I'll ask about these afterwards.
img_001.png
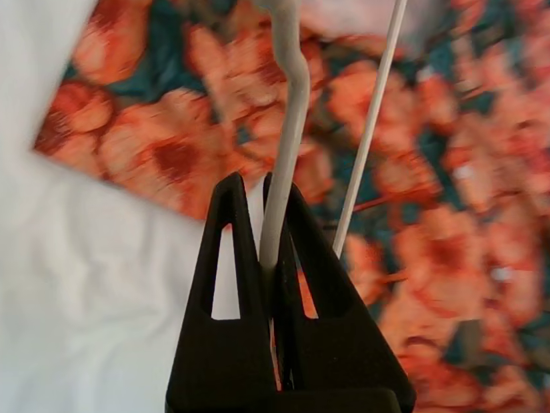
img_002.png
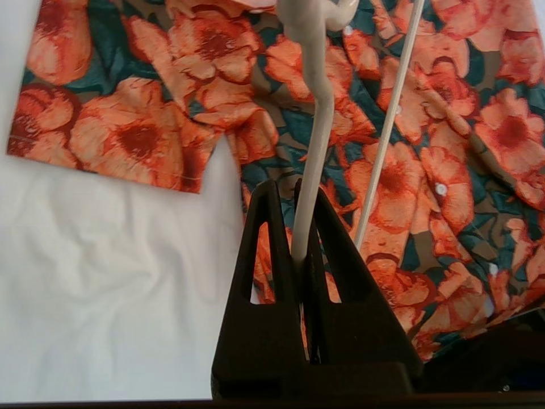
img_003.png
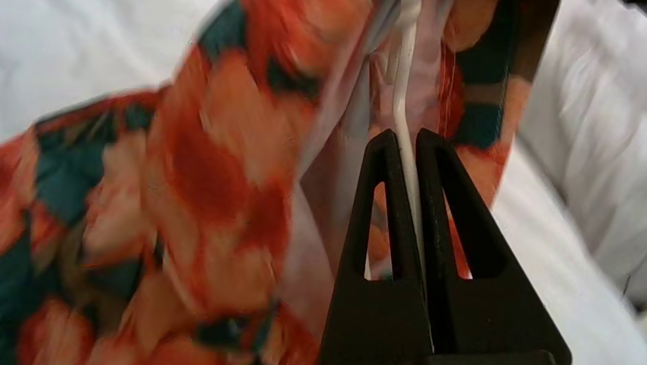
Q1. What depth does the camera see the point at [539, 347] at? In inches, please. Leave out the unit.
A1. 2.8

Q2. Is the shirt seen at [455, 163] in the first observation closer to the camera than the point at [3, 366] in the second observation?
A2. no

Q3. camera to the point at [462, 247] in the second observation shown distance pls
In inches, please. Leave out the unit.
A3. 16.8

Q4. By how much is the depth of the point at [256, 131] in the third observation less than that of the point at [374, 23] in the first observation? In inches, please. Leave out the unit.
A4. 10.8

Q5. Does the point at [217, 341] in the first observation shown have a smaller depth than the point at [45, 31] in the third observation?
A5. yes

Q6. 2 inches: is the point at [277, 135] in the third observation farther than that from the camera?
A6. yes

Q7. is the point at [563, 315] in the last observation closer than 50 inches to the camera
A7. yes

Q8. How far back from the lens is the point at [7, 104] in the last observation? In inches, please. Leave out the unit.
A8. 13.5

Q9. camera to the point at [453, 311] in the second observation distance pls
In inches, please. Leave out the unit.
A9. 16.1

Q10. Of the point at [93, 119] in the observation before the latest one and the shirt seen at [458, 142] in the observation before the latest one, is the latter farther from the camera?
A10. yes

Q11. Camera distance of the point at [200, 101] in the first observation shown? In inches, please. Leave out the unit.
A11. 13.9

